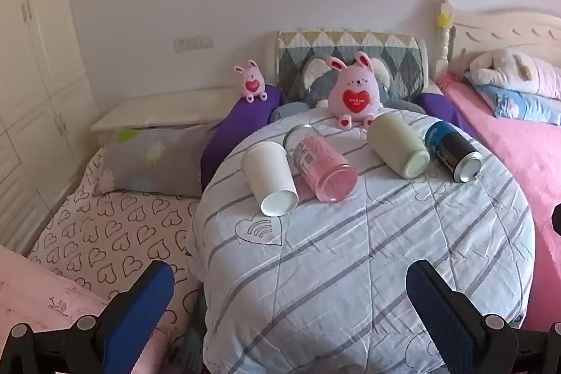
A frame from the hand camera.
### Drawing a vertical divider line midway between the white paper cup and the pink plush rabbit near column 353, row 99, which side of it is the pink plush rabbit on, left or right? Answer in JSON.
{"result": "right"}

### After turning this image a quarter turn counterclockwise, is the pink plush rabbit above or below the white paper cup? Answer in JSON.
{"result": "above"}

